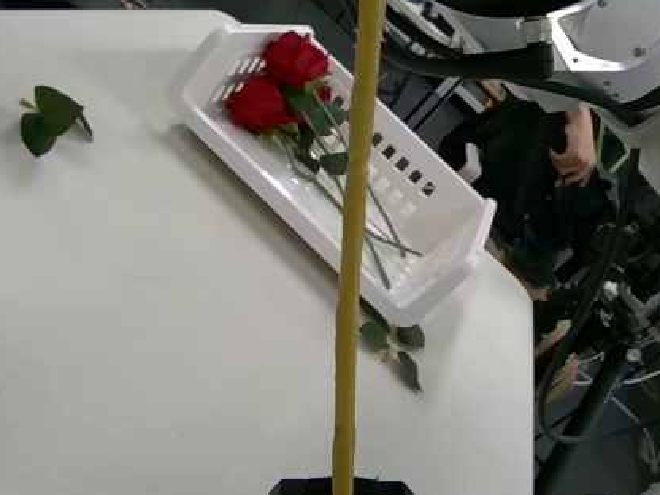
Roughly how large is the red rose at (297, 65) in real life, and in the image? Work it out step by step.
Actual size ≈ 6.7 cm
Edge pixels: (272, 41), (312, 80)
Size in pixels = √((312 − 272)² + (80 − 41)²) = 56 px
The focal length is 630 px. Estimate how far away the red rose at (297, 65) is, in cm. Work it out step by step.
Depth = focal length × actual size / size in pixels = 630 × 6.7 / 56 = 75.4 cm
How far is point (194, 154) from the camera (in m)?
0.67
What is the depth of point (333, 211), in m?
0.76
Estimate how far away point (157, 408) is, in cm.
40.5
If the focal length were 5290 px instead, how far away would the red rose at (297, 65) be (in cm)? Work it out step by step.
Depth = focal length × actual size / size in pixels = 5290 × 6.7 / 56 = 632.9 cm
